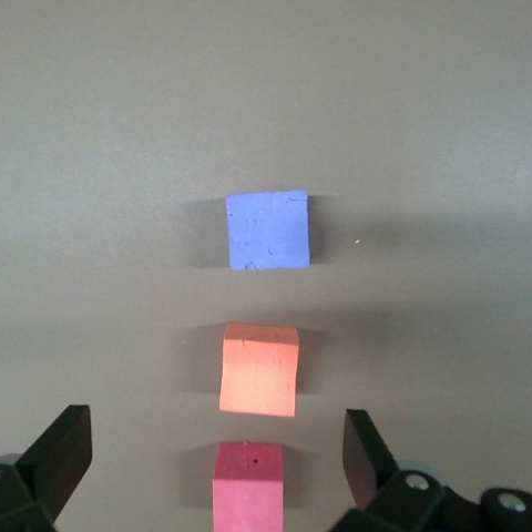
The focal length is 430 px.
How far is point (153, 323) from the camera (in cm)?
40.3
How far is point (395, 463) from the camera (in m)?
0.118
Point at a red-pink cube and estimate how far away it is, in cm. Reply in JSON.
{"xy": [247, 488], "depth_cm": 36.1}
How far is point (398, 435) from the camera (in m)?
0.408
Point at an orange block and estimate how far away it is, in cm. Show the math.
Pixel: (261, 369)
Endpoints: (221, 367), (297, 372)
Apparent size = √((297 − 221)² + (372 − 367)²) = 76 px
Real size ≈ 6.1 cm
Depth = focal length × real size / apparent size = 430 × 6.1 / 76 = 34.5 cm
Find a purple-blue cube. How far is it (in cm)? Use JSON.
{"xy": [266, 229], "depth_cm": 32.8}
